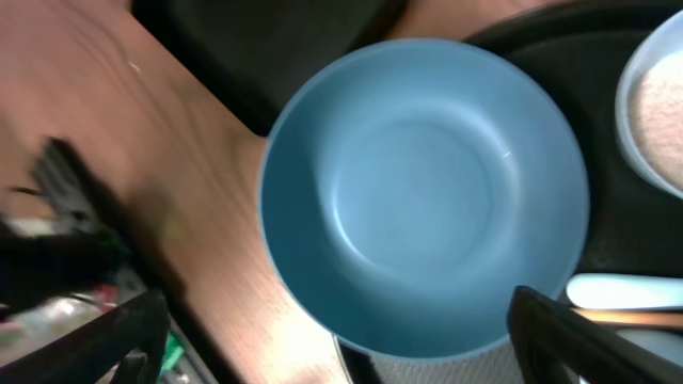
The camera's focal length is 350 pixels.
Hey, how wide's the bowl at 423,198? No need to be exact. About 21 cm
What's the distance to the bowl at 423,198 from the camera position? No need to be exact. About 27 cm
